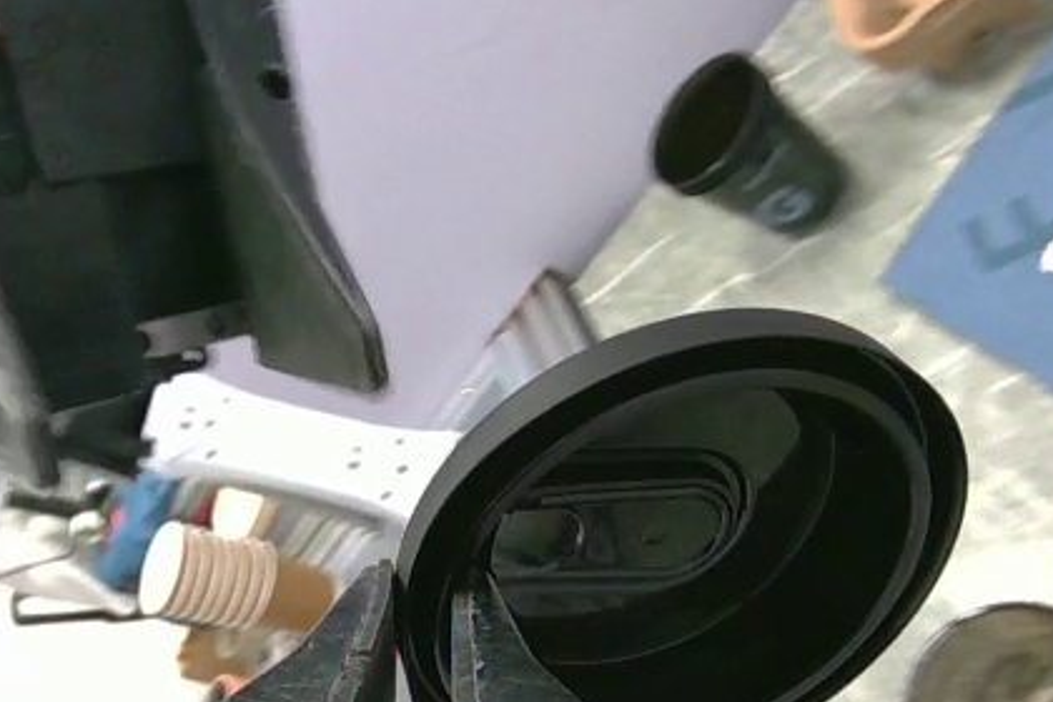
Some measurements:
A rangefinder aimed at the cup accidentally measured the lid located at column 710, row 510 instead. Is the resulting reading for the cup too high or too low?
Too low
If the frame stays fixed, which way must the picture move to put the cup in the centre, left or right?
Left
